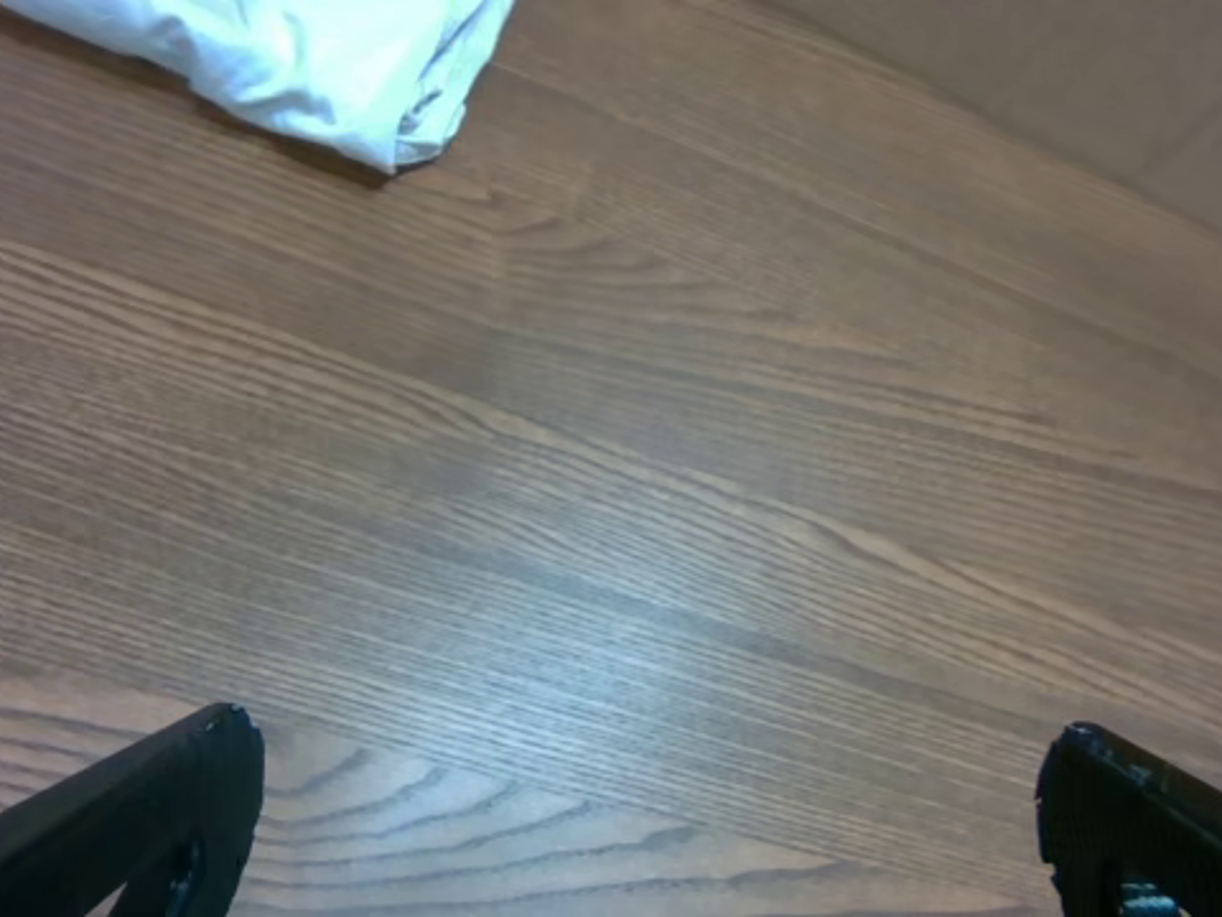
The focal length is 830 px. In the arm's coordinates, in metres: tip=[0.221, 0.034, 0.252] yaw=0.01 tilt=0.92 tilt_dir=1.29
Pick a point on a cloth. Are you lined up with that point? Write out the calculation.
Cloth: pixel (344, 72)
Spot straight below the gripper: (414, 797)
Offset right in the picture ≈ -0.075 m
Offset up in the picture ≈ 0.311 m
Picture right, in the arm's axes = (cos(yaw), sin(yaw)) = (cos(0.01), sin(0.01)) = (1.000, 0.010)
Picture up, in the arm's axes = (-sin(yaw), cos(yaw)) = (-0.010, 1.000)
Move = offset right × picture right + offset up × picture up = -0.075 × (1.000, 0.010) + 0.311 × (-0.010, 1.000) = (-0.078, 0.310) m
Goal = tip + move = (0.221, 0.034) + (-0.078, 0.310) = (0.143, 0.344) m
Length of the move = √((-0.078)² + 0.310²) = 0.320 m
Lined up (within 0.02 m)? 0.320 ≥ 0.02, so no
